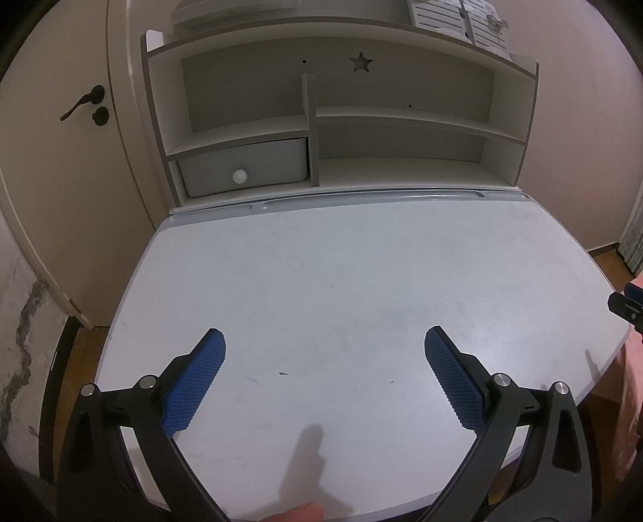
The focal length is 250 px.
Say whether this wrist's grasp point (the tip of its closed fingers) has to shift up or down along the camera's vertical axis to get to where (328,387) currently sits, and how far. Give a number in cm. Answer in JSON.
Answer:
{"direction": "down", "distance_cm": 6.6}

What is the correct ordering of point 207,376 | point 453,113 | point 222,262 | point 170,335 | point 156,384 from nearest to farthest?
point 156,384
point 207,376
point 170,335
point 222,262
point 453,113

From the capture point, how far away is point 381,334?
21.3 cm

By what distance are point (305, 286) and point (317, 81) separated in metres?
0.414

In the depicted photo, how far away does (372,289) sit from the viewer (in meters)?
0.252

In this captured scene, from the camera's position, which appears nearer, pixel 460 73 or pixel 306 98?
pixel 306 98

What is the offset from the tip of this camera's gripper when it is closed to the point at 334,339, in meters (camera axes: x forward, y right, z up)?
(0.081, 0.013, -0.035)

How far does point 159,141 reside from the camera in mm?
315

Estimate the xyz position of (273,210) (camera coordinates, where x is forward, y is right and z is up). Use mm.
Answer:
(373, -73, 77)

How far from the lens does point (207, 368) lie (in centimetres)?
8.9

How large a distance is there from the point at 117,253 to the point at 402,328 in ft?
2.982

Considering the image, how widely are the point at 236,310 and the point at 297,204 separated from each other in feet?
0.675

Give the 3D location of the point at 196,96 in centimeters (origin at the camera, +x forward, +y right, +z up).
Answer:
(38.7, -25.8, 34.0)

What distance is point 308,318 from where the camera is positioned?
0.748 feet

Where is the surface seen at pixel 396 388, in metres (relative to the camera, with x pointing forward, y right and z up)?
(0.174, 0.060, -0.103)

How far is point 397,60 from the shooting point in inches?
15.00

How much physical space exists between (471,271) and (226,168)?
40.4 centimetres

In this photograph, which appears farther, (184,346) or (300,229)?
(300,229)

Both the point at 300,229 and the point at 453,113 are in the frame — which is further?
the point at 453,113

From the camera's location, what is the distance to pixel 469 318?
8.55 inches

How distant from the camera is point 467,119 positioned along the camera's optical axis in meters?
0.470

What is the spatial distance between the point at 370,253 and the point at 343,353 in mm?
133

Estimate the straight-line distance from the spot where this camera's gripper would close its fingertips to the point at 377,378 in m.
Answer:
0.092

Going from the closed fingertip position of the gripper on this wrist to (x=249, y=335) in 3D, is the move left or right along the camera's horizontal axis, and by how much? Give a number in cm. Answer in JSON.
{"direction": "left", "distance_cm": 6.5}

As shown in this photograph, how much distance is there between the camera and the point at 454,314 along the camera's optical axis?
8.79 inches

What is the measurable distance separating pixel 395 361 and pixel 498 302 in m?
0.148

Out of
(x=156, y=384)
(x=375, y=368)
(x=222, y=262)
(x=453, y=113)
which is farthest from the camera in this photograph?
(x=453, y=113)
